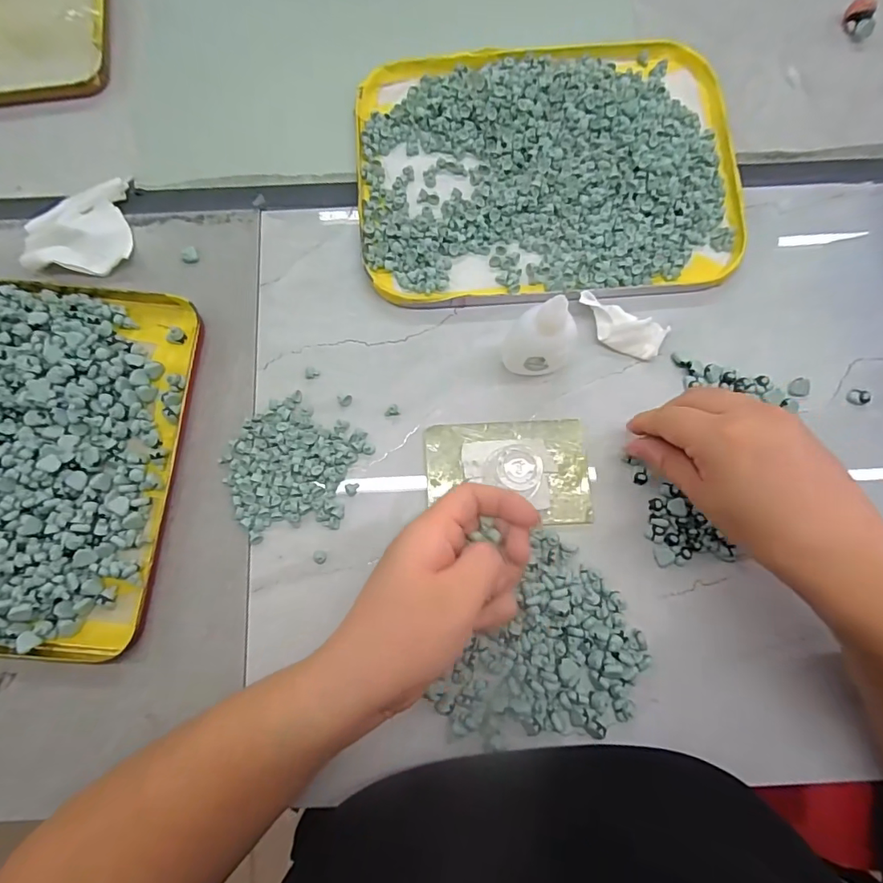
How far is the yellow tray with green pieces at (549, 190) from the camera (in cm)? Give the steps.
Edge pixels: (358, 186), (735, 159)
Physical size: about 27.8 cm
Apparent size = sqrt((735 - 358)^2 + (186 - 159)^2) = 378 px
Focal length: about 480 px
Depth = focal length * physical size / apparent size = 480 * 27.8 / 378 = 35.3 cm
